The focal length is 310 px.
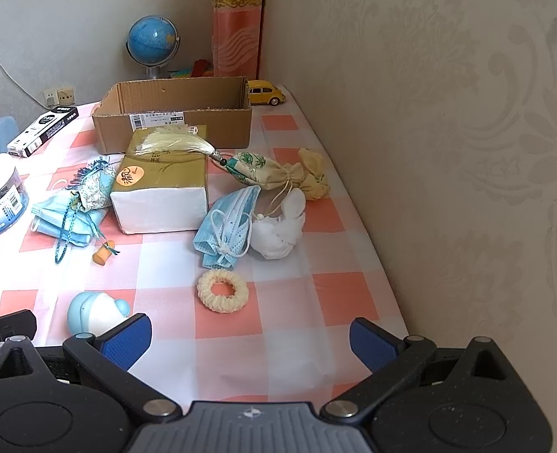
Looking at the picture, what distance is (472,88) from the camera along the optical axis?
0.179 metres

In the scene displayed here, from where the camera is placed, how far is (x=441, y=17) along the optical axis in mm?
188

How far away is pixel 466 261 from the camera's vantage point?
0.674 feet

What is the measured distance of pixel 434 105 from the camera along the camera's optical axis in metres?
0.226

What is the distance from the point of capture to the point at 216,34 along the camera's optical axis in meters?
0.831

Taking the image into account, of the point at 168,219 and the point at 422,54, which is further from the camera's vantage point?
the point at 168,219

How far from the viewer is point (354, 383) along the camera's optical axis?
22.4cm

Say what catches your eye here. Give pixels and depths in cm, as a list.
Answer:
- cream tassel (175, 143): 31.3 cm
- gold tissue pack (161, 186): 27.5 cm
- yellow pouch (314, 174): 37.2 cm
- yellow toy car (267, 93): 54.7 cm
- open cardboard box (175, 116): 38.1 cm
- globe (153, 43): 94.5 cm

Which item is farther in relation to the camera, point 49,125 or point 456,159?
point 49,125

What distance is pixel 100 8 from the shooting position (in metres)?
0.900

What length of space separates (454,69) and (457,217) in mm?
118

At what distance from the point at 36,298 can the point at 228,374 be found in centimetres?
20.8

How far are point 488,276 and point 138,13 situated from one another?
56.57 inches

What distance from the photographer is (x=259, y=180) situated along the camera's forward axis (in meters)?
0.320

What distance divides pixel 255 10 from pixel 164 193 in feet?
2.706

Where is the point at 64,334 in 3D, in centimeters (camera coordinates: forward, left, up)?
(21.3, 18.9, -9.4)

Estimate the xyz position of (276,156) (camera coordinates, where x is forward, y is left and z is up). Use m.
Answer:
(0.431, 0.002, 0.099)

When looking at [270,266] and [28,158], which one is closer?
[270,266]
